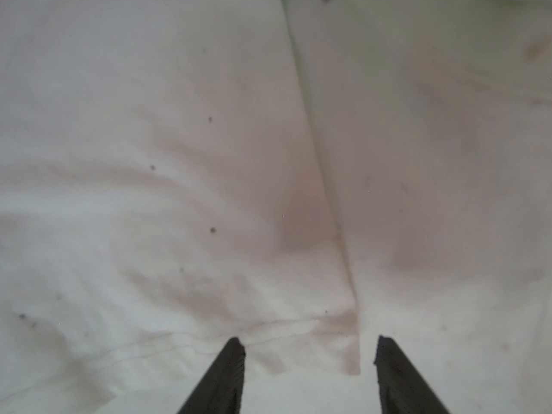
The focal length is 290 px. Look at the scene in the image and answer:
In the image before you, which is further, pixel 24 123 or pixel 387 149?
pixel 24 123

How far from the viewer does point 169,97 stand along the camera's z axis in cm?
12.2

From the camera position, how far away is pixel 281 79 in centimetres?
11.3

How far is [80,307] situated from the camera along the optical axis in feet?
0.48

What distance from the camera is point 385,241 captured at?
4.68 inches

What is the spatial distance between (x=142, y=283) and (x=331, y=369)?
0.305 ft

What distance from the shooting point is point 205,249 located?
0.436 ft

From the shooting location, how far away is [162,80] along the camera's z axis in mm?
122

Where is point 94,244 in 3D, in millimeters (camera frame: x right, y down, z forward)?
(-79, 15, 140)

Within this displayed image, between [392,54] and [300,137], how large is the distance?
0.05 m

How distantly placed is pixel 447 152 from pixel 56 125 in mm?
163

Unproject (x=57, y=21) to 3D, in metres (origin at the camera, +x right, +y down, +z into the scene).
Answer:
(-0.089, -0.072, 0.126)

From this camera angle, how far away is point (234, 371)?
0.09 meters

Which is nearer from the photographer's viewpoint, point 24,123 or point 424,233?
point 424,233

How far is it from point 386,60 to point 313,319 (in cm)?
10.7

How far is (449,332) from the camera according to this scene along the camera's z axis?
12.0cm

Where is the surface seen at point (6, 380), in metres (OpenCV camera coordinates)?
(-0.132, 0.080, 0.165)

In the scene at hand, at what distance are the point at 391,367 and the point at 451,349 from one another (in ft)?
0.21

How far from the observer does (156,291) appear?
0.458 feet

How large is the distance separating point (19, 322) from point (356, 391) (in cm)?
16.3

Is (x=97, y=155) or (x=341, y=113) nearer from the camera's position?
(x=341, y=113)
